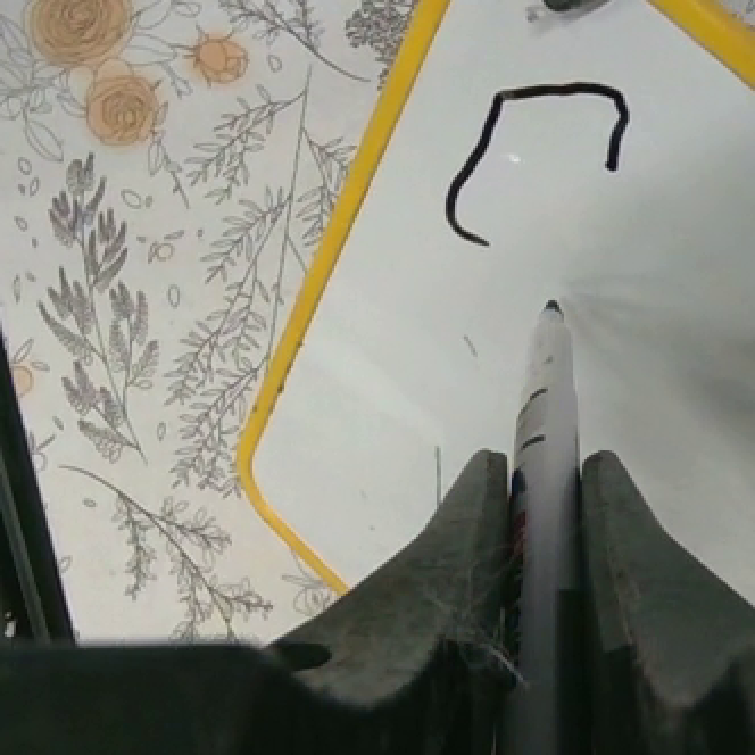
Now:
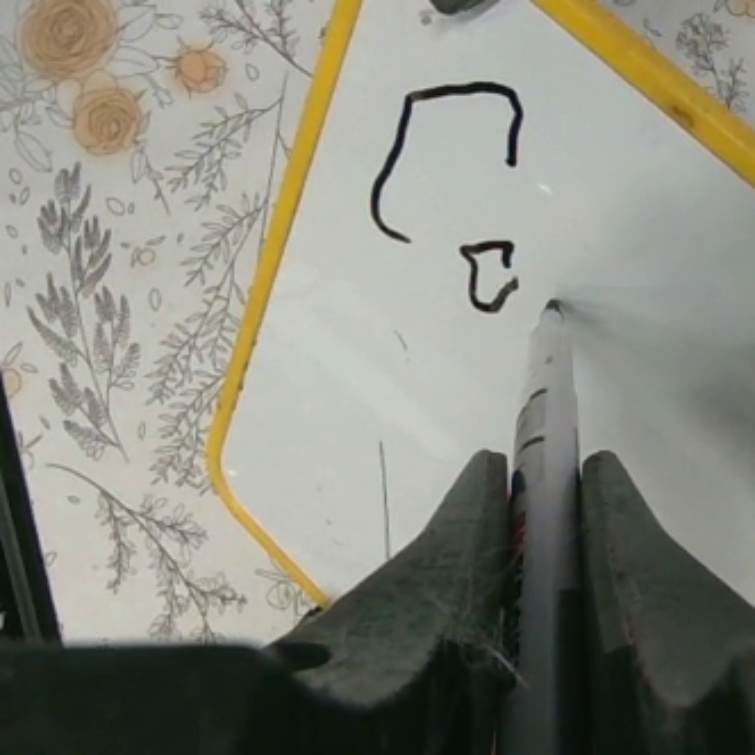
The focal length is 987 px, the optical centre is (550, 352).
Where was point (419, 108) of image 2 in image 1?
[510, 107]
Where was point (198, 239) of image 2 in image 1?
[220, 234]
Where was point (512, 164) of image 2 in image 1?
[612, 168]
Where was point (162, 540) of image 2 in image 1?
[183, 544]
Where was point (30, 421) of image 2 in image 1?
[42, 421]
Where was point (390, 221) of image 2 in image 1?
[466, 223]
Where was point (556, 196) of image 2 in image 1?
[658, 202]
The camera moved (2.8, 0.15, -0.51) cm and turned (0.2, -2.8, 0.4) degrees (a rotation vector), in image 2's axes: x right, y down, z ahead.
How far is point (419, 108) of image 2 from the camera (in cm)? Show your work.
Same point in image 1: (510, 107)
Lens distortion: small
Corrected for the turn = (510, 107) rotated by (-0.2, 2.8, -0.4) degrees = (557, 111)
Parallax in x = 557 - 419 = 138 px
Pixels from centre = 557 - 550 = 7 px
Depth = (focal length · move right - pixels from centre · move ahead) / parallax = (987 · 2.8 - 7 · (-0.51)) / 138 = (2763.6 - (-3.57)) / 138 = 2767.17 / 138 = 20.1 cm
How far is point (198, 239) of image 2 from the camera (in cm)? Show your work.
Same point in image 1: (220, 234)
Lens distortion: small
Corrected for the turn = (220, 234) rotated by (-0.2, 2.8, -0.4) degrees = (272, 241)
Parallax in x = 272 - 198 = 74 px
Pixels from centre = 272 - 550 = -278 px
Depth = (focal length · move right - pixels from centre · move ahead) / parallax = (987 · 2.8 - (-278) · (-0.51)) / 74 = (2763.6 - 141.78) / 74 = 2621.82 / 74 = 35.4 cm
